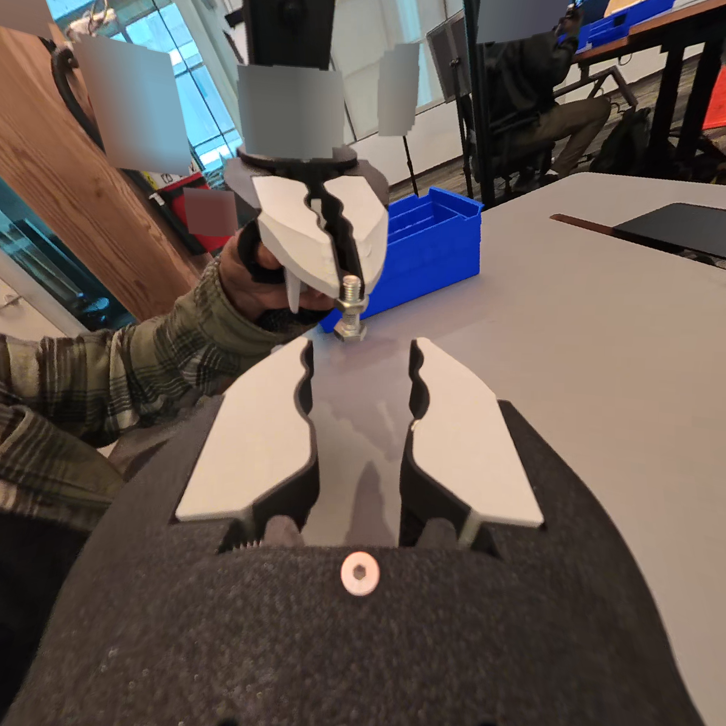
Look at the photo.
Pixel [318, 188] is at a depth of 0.187 m.
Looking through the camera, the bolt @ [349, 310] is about 0.128 m away.
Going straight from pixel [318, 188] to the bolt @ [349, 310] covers 0.105 m.
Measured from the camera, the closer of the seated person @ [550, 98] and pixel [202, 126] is the seated person @ [550, 98].
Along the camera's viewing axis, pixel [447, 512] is 0.066 m out.
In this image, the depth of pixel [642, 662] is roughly 0.044 m.
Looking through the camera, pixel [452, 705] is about 0.037 m away.
